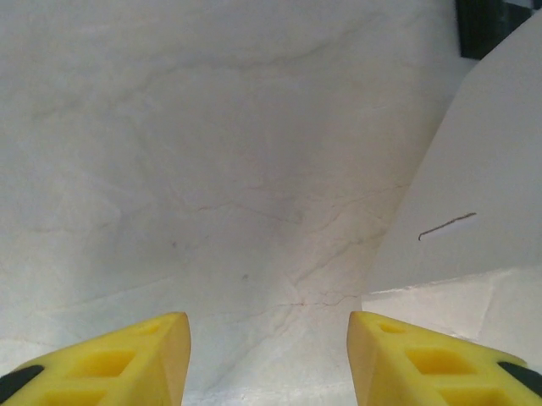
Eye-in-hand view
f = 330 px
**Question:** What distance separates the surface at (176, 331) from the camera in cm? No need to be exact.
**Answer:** 8 centimetres

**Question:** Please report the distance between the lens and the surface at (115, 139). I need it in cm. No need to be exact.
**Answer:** 25 centimetres

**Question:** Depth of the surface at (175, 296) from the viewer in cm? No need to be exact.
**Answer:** 25 centimetres

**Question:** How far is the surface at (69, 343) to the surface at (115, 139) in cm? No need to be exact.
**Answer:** 15 centimetres

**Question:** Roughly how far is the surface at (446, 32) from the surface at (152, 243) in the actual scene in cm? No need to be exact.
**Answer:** 38 centimetres

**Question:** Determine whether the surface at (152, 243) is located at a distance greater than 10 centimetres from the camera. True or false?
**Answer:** true

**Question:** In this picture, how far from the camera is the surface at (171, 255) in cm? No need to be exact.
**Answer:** 25 centimetres

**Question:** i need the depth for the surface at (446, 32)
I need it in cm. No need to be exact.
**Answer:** 37 centimetres

